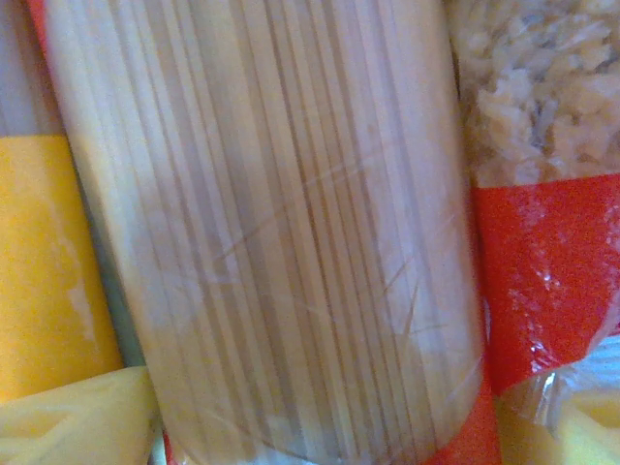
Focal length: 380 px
[request] If grasping right here misses the yellow pack, should the retry be further to the right or left in the camera view?
[reply] Left.
[request] If I flick the yellow pack sideways toward whichever left-or-right border of the image is closest, does it go left or right?
[reply] Left.
[request] Should a rope on the red bag located at <542, 194> be pulled leftwards to centre it in the frame?
[reply] Yes.
